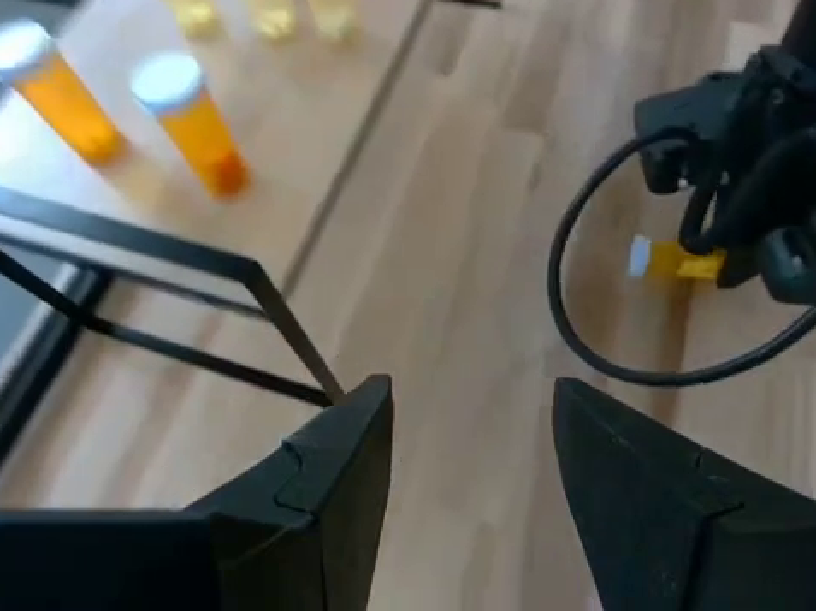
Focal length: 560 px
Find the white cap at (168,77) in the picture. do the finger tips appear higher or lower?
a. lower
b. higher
a.
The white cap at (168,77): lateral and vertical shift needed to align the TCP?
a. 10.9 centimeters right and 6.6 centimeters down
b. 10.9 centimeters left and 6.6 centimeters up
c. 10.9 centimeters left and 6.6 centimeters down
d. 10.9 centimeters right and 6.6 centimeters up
b.
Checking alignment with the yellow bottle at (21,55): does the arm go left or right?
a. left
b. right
a.
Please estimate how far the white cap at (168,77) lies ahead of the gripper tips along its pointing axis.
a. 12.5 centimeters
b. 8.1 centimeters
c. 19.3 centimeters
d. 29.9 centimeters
a.
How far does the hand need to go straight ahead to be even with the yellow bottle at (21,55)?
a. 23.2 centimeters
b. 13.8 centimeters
b.
